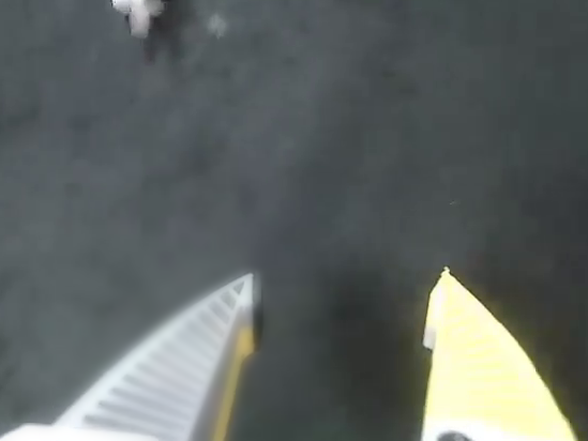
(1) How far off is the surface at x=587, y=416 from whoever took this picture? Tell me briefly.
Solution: Depth: 16.2cm.
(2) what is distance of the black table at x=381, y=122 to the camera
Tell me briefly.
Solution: Depth: 17.7cm.
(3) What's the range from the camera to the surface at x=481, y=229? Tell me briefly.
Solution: Roughly 17.1cm from the viewpoint.
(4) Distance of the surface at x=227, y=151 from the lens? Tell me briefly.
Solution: About 17.6cm from the camera.
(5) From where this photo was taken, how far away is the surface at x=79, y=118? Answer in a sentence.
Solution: I'd say 17.8cm.
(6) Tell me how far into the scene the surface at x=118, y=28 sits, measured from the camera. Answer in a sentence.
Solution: It's roughly 18.3cm from the lens.
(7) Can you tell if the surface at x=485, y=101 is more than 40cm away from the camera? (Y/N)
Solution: N.
